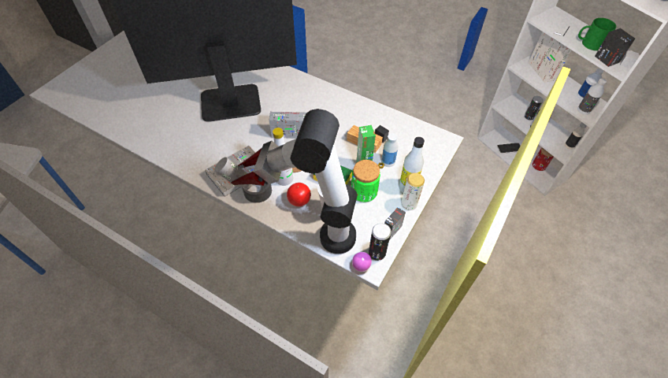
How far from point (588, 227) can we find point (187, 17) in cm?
216.0

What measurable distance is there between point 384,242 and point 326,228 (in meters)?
0.198

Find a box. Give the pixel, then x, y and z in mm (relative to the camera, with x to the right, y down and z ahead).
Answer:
[395, 220], at (181, 93, 1281)

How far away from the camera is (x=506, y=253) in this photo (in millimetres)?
2219

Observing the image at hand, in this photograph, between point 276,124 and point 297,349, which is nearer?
point 297,349

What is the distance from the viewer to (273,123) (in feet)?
4.968

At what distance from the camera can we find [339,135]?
5.204 ft

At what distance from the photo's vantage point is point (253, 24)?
142.8cm

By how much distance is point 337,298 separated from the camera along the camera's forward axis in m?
2.074

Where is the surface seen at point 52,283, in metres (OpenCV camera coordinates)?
(-1.354, 0.456, 2.106)

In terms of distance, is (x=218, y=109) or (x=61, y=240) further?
(x=61, y=240)

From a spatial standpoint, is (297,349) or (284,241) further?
(284,241)

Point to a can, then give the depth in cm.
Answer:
(379, 241), 120.0 cm

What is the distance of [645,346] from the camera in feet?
6.418

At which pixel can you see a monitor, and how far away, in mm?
(210, 45), 1437 mm

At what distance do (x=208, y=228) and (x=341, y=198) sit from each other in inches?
53.63

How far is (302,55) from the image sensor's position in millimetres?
2706

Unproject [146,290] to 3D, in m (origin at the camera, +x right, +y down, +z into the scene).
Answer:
(-0.671, 0.364, 1.564)

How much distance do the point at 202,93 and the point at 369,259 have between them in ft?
3.112

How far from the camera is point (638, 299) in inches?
82.05
